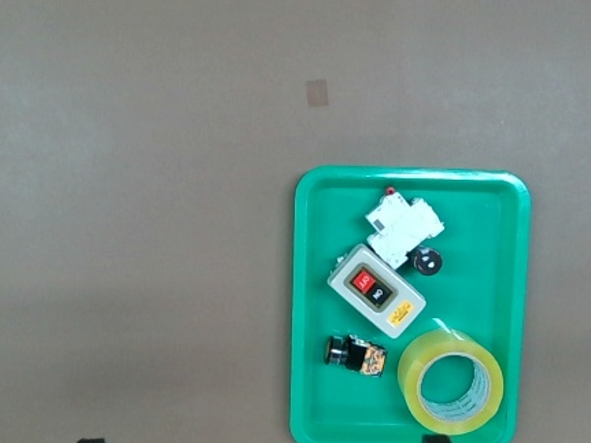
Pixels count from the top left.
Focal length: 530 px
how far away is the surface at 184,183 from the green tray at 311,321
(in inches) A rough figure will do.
Around 9 in.
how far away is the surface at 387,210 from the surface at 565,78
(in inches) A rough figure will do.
Around 10 in.
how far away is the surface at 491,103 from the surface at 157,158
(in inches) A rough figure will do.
Around 15 in.
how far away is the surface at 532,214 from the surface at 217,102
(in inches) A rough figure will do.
Around 15 in.
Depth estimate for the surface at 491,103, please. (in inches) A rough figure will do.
Around 24 in.
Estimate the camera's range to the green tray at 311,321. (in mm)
Around 611 mm.
